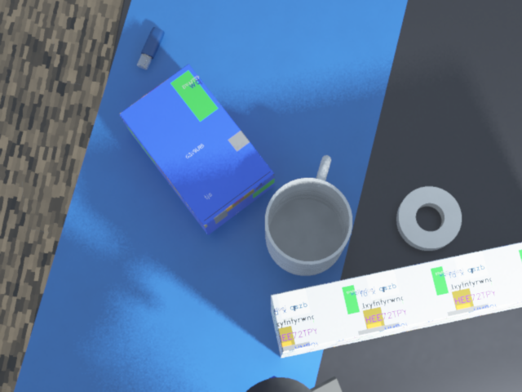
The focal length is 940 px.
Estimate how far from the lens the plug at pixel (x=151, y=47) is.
~1.081 metres
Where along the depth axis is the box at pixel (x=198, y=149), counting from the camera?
~1.006 metres
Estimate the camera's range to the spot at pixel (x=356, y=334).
~0.836 metres
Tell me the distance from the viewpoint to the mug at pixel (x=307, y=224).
~1.049 metres
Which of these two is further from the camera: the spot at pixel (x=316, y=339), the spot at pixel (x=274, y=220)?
the spot at pixel (x=274, y=220)
